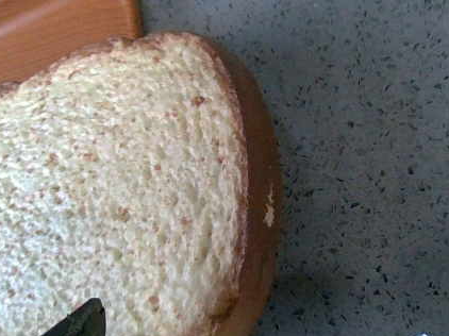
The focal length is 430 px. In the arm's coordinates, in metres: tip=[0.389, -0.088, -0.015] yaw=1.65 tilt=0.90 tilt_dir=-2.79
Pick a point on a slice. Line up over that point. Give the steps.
Slice: at (119, 180)
Where the gripper would land: (311, 327)
Error right in the image: about -0.053 m
Error up in the image: about 0.042 m
Image right, in the arm's axes = (cos(yaw), sin(yaw)) = (cos(1.65), sin(1.65)) = (-0.079, 0.997)
Image up, in the arm's axes = (-sin(yaw), cos(yaw)) = (-0.997, -0.079)
Move = error right * image right + error up * image up = -0.053 * (-0.079, 0.997) + 0.042 * (-0.997, -0.079) = (-0.038, -0.056) m
Goal = tip + move = (0.389, -0.088) + (-0.038, -0.056) = (0.351, -0.144) m
Length of the move = sqrt((-0.038)^2 + (-0.056)^2) = 0.068 m
Lined up already (within 0.02 m)? 0.068 >= 0.02, so no
